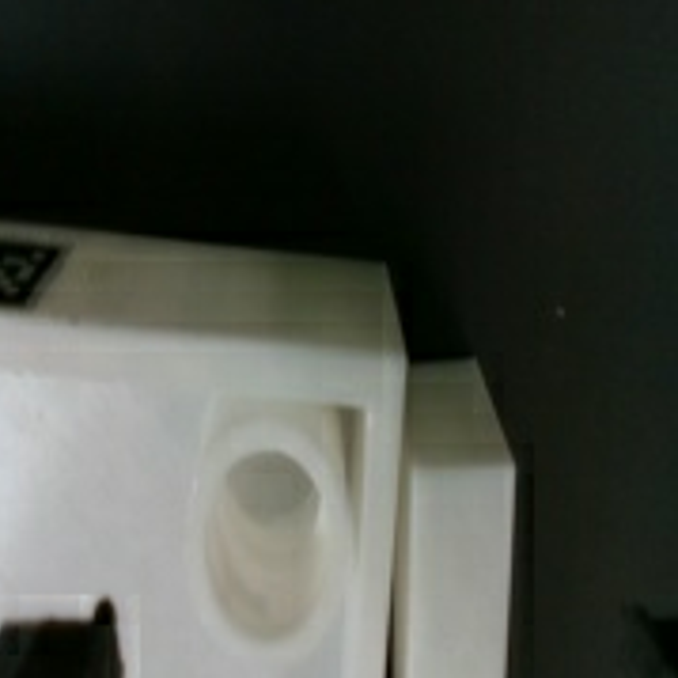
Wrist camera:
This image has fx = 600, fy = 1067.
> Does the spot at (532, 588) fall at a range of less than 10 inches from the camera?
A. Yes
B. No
A.
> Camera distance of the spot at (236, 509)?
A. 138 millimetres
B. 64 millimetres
A.
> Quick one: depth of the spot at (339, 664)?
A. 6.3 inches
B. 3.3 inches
A.
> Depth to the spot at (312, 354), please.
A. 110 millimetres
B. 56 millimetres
A.
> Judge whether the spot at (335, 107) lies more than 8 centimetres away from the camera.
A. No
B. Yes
B.
